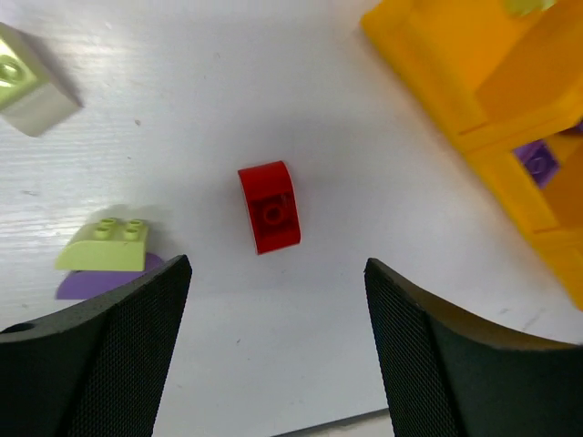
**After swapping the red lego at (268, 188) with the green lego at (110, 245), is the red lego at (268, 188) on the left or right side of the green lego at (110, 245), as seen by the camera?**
left

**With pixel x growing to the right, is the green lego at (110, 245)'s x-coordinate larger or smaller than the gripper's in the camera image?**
smaller

